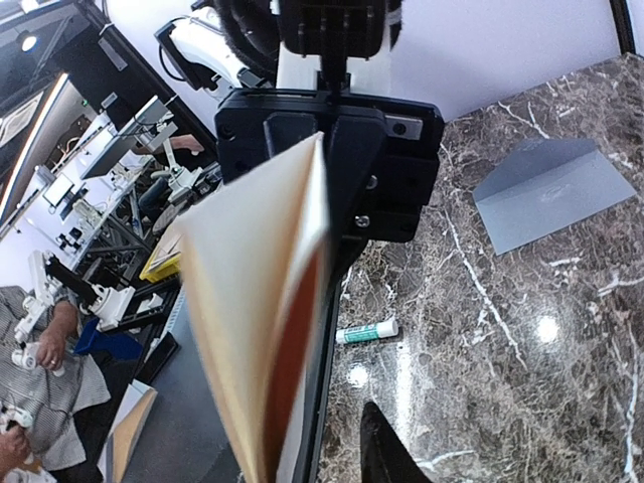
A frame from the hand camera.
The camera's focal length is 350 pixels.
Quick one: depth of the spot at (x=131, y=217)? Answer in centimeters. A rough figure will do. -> Approx. 348 cm.
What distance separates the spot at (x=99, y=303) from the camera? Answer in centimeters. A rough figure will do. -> Approx. 94 cm.
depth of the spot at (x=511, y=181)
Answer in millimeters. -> Approx. 442 mm.
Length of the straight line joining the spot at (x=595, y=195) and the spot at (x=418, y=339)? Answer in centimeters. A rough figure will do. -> Approx. 30 cm.
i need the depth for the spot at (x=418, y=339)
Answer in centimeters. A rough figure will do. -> Approx. 39 cm.
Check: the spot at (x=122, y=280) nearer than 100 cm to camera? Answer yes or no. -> No.
